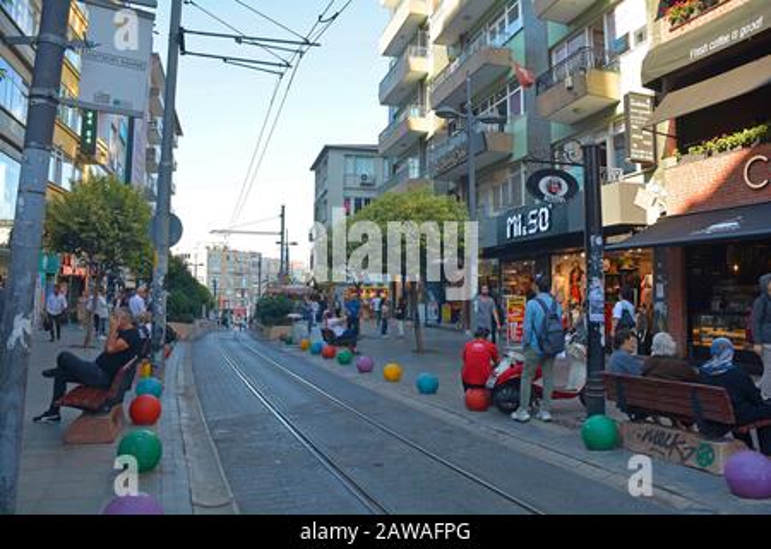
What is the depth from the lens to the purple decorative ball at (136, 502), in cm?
434.4
